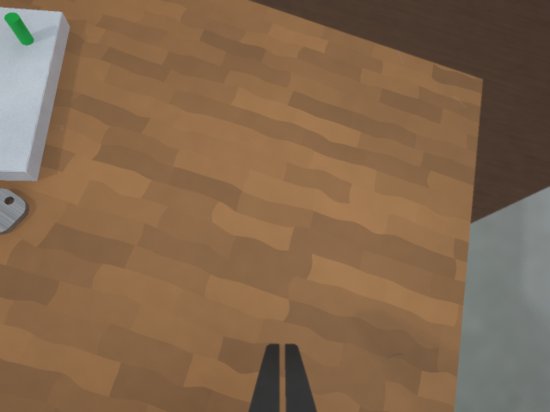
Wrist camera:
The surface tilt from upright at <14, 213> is 90°.
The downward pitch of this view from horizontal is 68°.
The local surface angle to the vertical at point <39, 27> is 90°.
